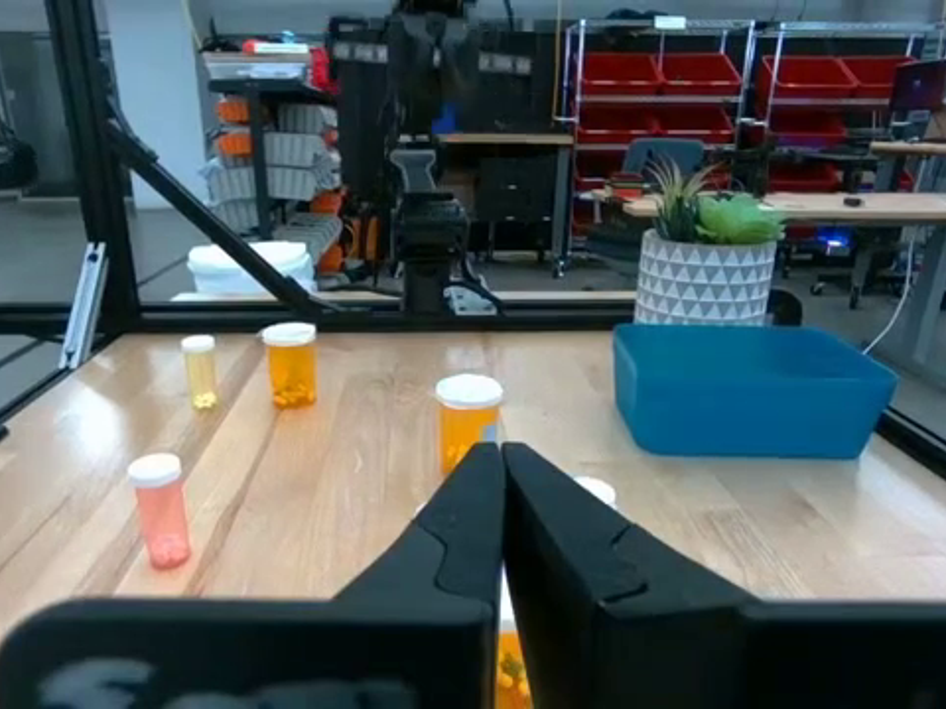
1. Along the line the hand is pointing, how far ahead of the fingertips does the cap at pixel [152, 471] lie (centimetres)?
20.0 cm
2. What's the horizontal offset of the cap at pixel [152, 471] from the tool tip in this view (centimetres)?
16.1 cm to the left
